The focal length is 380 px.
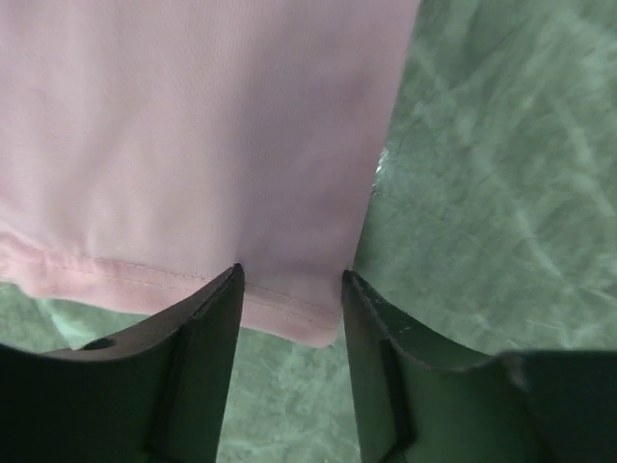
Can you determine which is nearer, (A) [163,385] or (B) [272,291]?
(A) [163,385]

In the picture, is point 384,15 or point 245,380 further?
point 245,380

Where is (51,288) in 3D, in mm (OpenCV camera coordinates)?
(-105, 23, 153)

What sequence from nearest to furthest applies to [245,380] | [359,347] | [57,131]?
[359,347] → [57,131] → [245,380]

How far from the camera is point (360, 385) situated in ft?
0.34

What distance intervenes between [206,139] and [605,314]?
18.8 centimetres

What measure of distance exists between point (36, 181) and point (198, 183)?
58 millimetres

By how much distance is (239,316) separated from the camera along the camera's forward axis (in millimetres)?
143

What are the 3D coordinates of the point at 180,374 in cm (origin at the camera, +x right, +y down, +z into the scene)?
(-2.7, 3.0, 7.9)

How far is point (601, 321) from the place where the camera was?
0.17 meters

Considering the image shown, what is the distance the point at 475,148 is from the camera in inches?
5.27

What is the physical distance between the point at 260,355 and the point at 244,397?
2.9 centimetres

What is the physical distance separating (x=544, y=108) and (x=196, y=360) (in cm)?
13.6

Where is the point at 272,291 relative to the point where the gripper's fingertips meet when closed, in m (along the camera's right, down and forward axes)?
(-0.008, 0.006, 0.007)

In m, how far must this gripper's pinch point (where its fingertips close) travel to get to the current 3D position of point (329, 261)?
0.02

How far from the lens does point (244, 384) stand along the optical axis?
0.18 metres

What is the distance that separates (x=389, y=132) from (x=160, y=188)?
0.09 meters

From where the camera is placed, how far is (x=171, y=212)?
14.1cm

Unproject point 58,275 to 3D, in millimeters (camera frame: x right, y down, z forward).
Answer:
(-101, 17, 152)

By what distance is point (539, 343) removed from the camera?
175mm

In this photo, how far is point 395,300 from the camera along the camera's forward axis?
162 millimetres

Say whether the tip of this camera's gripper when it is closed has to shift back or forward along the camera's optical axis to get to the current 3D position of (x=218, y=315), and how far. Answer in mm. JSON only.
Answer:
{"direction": "back", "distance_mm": 40}

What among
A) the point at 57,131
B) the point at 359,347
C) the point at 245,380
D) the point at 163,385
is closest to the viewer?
the point at 163,385

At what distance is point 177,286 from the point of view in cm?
15.5

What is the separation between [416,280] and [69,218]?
139mm

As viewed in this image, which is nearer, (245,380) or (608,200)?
(608,200)

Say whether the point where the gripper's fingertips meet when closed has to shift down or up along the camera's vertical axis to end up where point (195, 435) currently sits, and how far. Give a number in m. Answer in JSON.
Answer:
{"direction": "down", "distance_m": 0.031}
